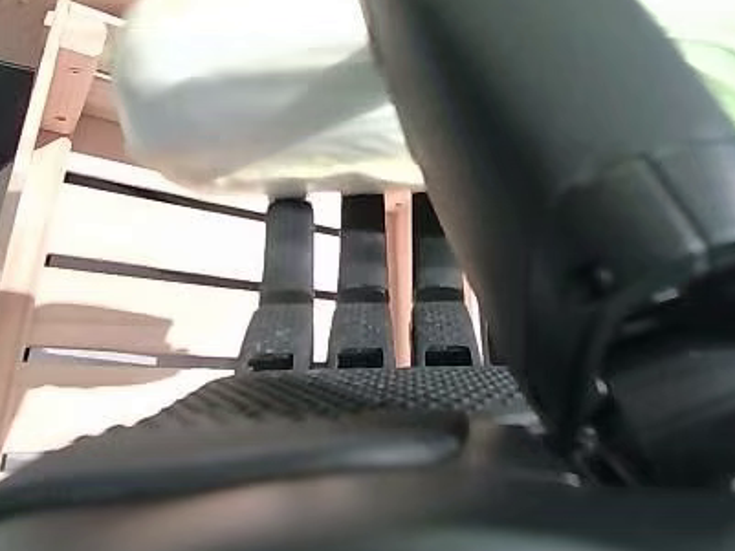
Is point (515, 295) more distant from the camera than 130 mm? No
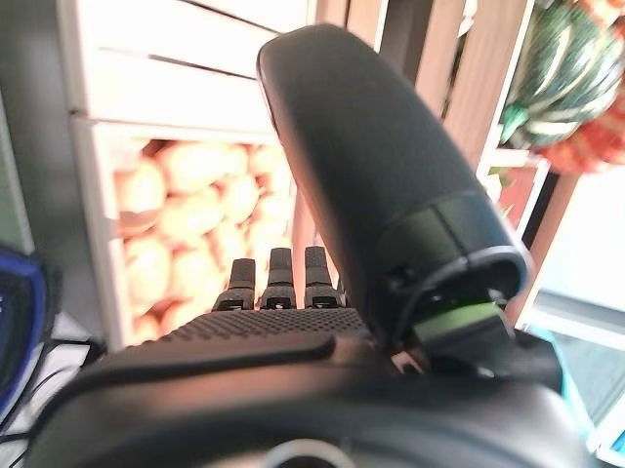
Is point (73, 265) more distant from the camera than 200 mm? Yes
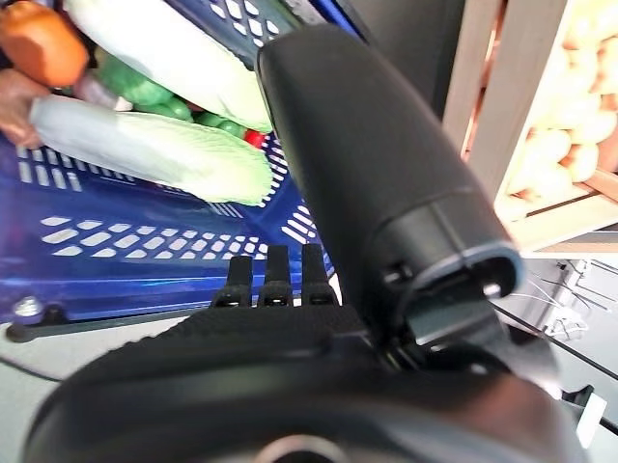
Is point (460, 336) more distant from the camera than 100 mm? No
